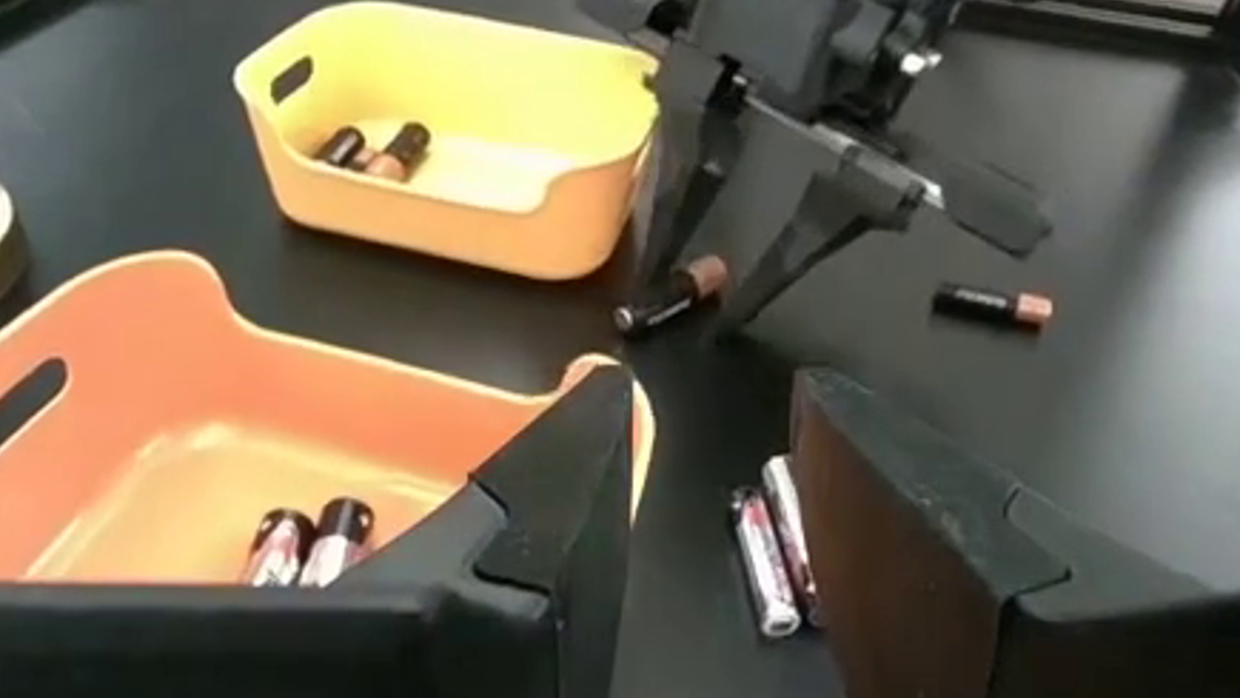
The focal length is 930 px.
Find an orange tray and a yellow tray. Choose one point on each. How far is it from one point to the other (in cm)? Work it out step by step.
Orange tray: pixel (138, 431), depth ≈ 26.8 cm
Yellow tray: pixel (468, 152), depth ≈ 43.3 cm
Offset in the image plane ≈ 12.1 cm
Depth offset = 43.3 - 26.8 = 16.5 cm
Distance = √(offset in the image plane² + depth offset²) = √(12.1² + 16.5²) = 20.5 cm
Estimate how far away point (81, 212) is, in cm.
38.5
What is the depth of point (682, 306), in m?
0.365
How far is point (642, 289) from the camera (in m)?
0.359
